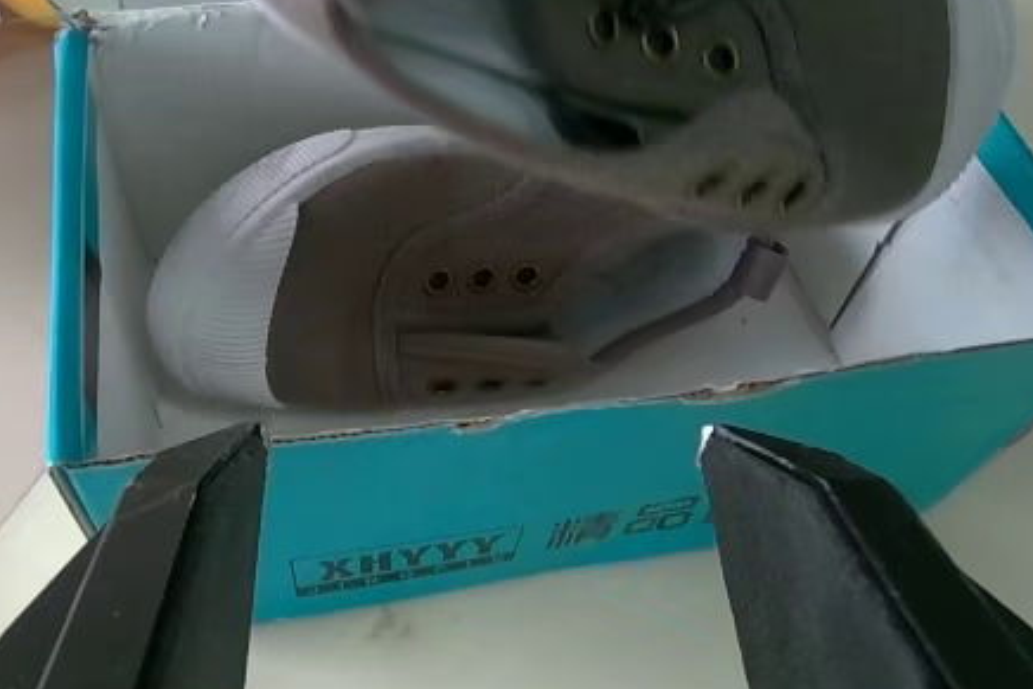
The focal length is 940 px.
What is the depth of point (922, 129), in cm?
16.6
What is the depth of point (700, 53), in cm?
14.9
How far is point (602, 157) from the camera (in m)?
0.152
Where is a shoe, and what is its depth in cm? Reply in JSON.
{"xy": [380, 268], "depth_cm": 19.8}
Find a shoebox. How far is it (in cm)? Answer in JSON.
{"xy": [418, 514], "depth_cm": 18.2}
